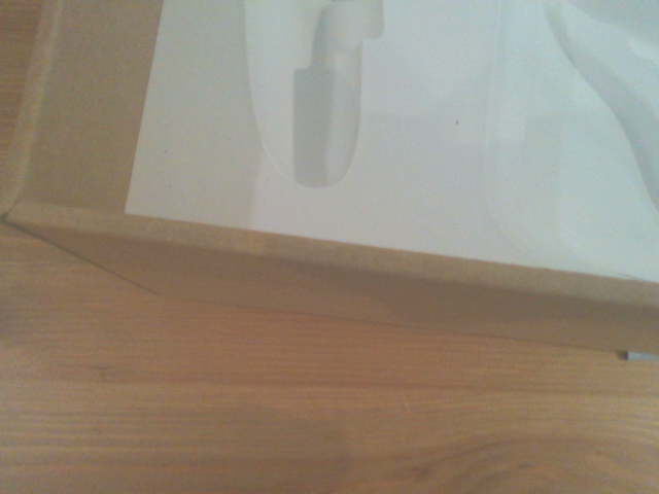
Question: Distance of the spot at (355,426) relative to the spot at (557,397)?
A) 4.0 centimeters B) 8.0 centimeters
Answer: B

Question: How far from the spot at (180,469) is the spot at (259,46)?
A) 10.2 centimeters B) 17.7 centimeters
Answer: B

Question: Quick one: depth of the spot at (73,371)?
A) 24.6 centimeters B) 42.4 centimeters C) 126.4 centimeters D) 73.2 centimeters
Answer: A

